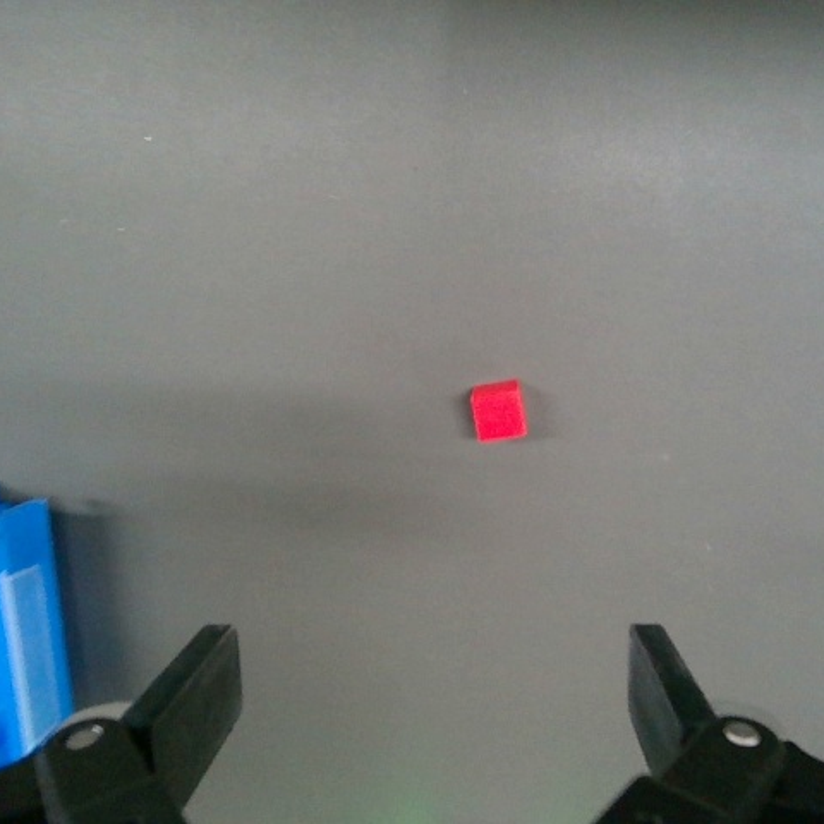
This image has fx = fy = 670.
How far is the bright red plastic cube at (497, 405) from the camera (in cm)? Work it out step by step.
True size ≈ 4.4 cm
Endpoints: (494, 382), (503, 438)
Size in pixels = √((503 − 494)² + (438 − 382)²) = 57 px
Depth = focal length × true size ÷ size in pixels = 670 × 4.4 ÷ 57 = 51.7 cm
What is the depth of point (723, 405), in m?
0.51
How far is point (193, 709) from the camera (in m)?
0.13
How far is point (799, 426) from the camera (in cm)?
51.3
